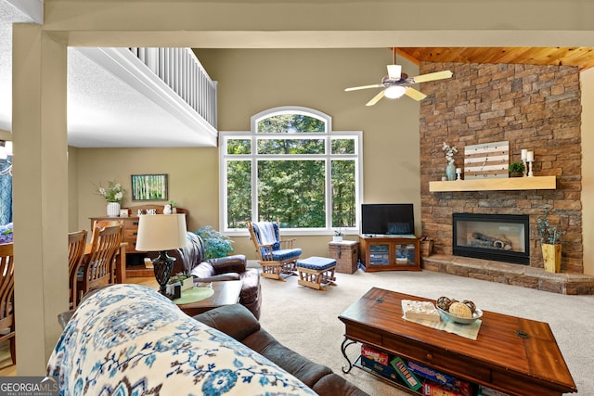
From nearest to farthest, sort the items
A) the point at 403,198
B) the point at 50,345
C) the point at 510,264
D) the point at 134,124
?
1. the point at 50,345
2. the point at 134,124
3. the point at 510,264
4. the point at 403,198

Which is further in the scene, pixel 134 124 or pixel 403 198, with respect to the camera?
pixel 403 198

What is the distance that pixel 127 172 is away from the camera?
5.06 meters

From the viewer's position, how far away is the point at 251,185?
5.40 m

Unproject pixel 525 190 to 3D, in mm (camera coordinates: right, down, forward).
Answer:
(3565, -116, 4211)

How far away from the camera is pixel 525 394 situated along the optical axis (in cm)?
141

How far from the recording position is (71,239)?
237cm

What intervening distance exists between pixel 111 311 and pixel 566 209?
5.39m

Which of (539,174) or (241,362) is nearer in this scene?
(241,362)

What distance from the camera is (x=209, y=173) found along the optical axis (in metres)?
5.24

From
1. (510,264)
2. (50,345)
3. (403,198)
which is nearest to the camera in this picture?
(50,345)

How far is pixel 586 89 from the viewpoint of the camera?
12.2ft

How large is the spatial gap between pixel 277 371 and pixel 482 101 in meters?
5.51

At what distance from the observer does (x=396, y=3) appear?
1490 millimetres

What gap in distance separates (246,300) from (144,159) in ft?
12.8

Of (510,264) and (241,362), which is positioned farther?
(510,264)

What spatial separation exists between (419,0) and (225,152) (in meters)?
4.33

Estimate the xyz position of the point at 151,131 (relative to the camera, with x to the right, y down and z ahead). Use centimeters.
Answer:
(-206, -95, 383)

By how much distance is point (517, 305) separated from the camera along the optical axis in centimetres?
324

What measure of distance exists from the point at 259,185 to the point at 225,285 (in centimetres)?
317

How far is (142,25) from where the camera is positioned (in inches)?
58.8

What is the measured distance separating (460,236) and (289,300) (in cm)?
339

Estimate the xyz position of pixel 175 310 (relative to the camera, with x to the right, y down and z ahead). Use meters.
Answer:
(-0.40, 0.37, 0.90)
